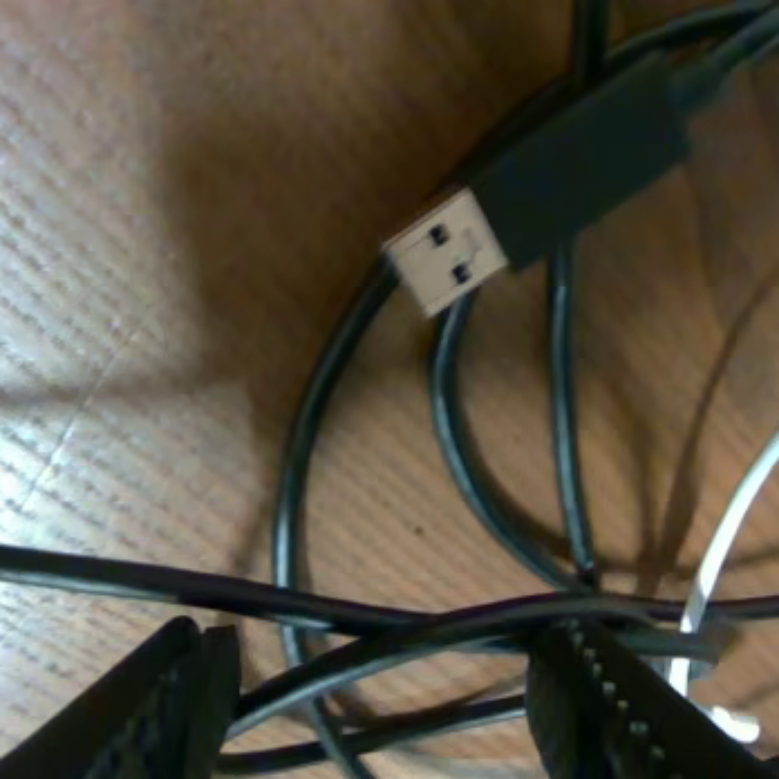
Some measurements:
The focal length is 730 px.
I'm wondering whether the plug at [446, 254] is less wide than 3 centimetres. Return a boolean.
true
